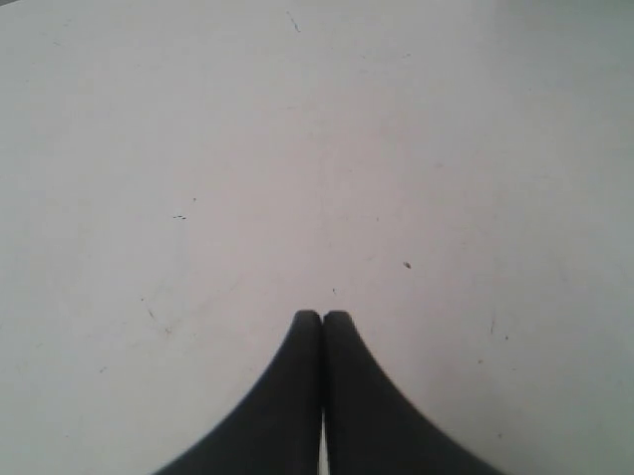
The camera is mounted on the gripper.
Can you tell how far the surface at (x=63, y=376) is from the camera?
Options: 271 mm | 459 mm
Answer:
271 mm
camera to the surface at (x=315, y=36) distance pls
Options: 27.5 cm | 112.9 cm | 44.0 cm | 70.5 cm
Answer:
44.0 cm
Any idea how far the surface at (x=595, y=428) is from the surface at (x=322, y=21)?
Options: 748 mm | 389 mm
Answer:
389 mm
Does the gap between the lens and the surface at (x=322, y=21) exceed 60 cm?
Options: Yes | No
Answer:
No
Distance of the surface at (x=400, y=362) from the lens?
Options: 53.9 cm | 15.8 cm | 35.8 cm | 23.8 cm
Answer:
23.8 cm
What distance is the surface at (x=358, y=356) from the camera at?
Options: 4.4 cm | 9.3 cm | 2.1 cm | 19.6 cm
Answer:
9.3 cm
